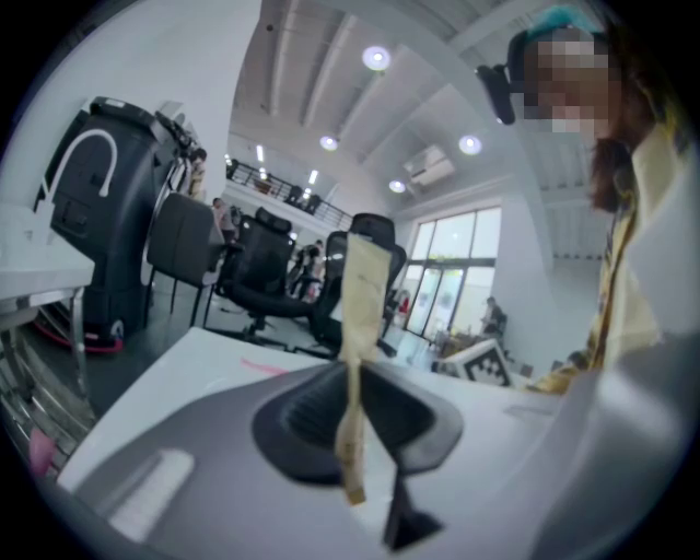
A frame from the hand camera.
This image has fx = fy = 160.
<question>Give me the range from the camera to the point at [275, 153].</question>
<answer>450.8 cm.</answer>
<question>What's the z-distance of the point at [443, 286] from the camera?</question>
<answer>458.1 cm.</answer>
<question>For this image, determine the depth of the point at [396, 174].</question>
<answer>529.9 cm.</answer>
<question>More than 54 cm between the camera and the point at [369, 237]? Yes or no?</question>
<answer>Yes.</answer>
